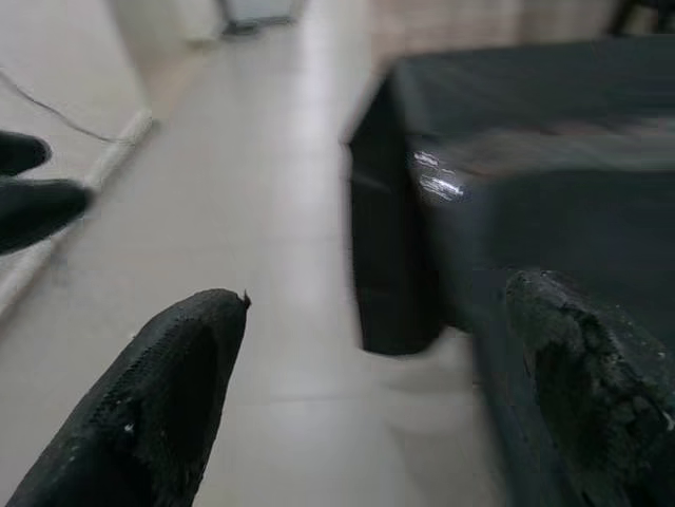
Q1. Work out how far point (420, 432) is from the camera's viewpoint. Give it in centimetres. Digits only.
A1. 84.8

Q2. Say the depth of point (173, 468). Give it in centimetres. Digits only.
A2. 6.9

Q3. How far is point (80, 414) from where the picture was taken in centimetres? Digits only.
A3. 6.1

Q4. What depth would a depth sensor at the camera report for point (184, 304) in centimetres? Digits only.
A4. 8.4

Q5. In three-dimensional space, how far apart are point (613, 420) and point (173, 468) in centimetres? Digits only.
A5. 6.9

